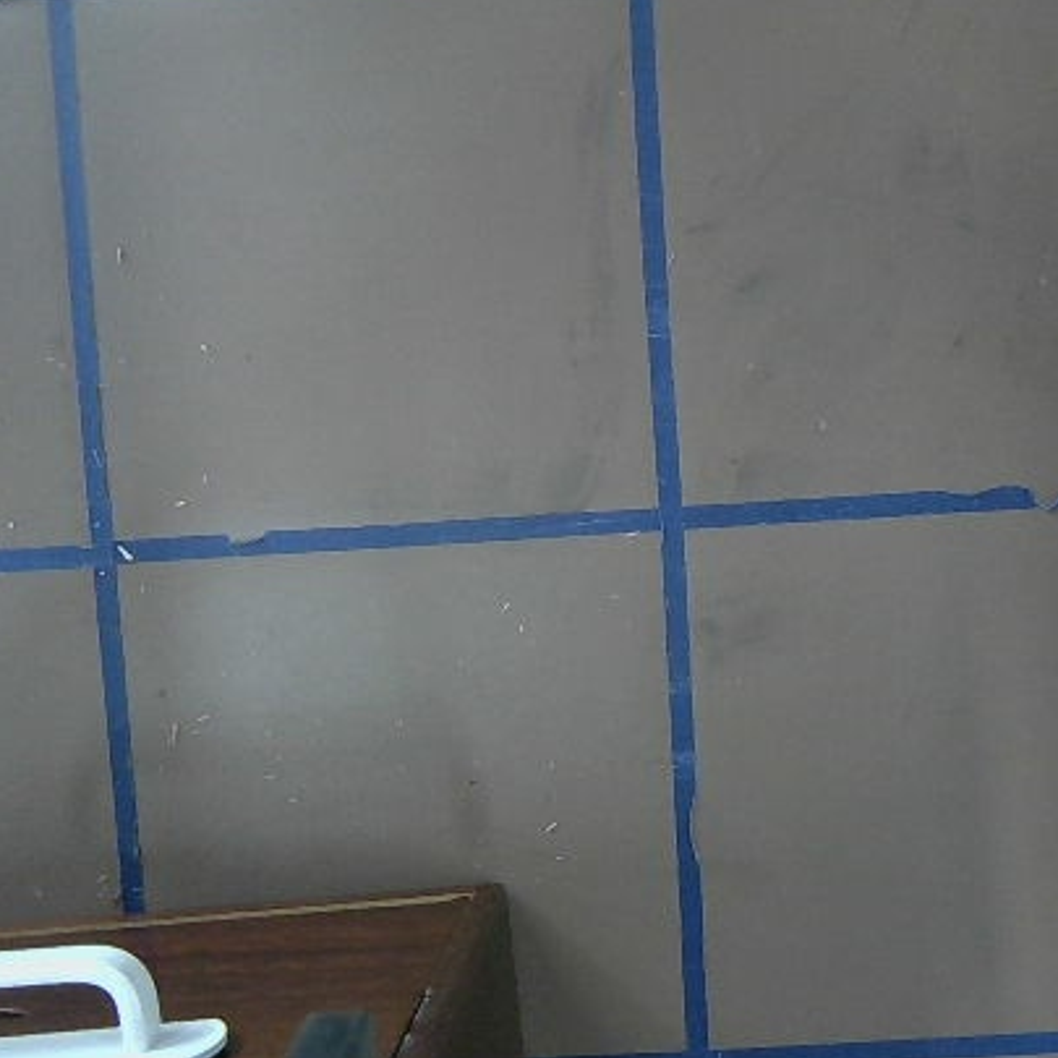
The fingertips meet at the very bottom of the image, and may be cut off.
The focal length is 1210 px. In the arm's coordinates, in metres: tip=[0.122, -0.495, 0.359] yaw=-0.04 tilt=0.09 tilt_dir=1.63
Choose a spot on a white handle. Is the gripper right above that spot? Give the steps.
White handle: pixel (144, 1043)
Spot straight below the gripper: (690, 722)
Error right in the image ≈ -0.186 m
Error up in the image ≈ -0.089 m
Image right, in the arm's axes = (cos(yaw), sin(yaw)) = (cos(-0.04), sin(-0.04)) = (0.999, -0.040)
Image up, in the arm's axes = (-sin(yaw), cos(yaw)) = (0.040, 0.999)
Move = error right × image right + error up × image up = -0.186 × (0.999, -0.040) + (-0.089) × (0.040, 0.999) = (-0.189, -0.081) m
Target = tip + move = (0.122, -0.495) + (-0.189, -0.081) = (-0.067, -0.576) m
Length of the move = √((-0.189)² + (-0.081)²) = 0.206 m
Lined up (within 0.02 m)? 0.206 ≥ 0.02, so no
